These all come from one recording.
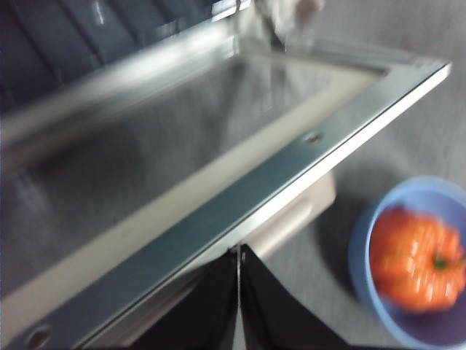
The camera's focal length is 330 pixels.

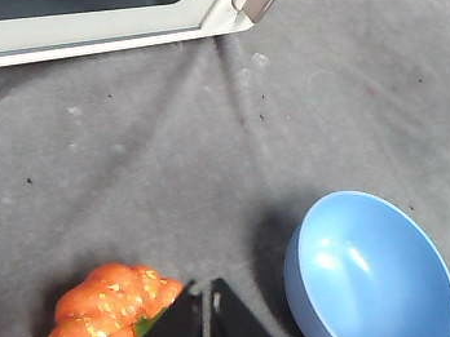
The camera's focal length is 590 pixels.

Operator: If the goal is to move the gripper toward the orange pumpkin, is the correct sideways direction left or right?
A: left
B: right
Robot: A
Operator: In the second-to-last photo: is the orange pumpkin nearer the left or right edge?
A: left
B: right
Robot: B
